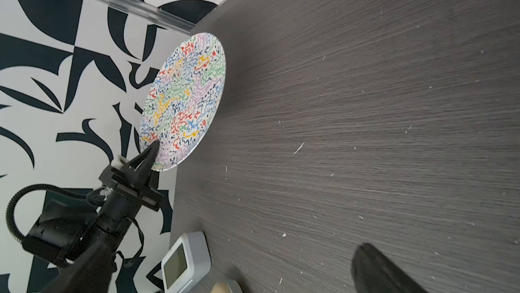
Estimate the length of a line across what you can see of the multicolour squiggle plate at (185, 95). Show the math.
Actual span ≈ 24.7 cm
Edge pixels: (156, 170), (209, 34)
Span in pixels = √((209 − 156)² + (170 − 34)²) = 146 px
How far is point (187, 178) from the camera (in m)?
0.643
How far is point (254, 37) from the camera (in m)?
0.497
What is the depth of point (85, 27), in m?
0.664
